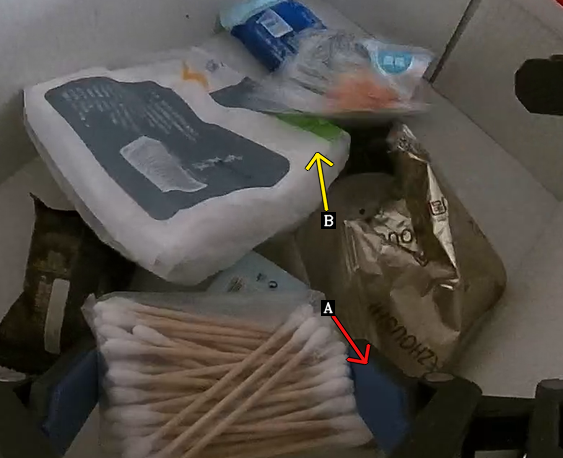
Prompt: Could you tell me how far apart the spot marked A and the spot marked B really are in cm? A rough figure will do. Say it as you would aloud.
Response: nine centimetres

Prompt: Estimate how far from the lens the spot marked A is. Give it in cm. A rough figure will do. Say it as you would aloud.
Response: thirteen centimetres

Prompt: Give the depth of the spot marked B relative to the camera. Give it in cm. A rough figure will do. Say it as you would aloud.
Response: twenty-one centimetres

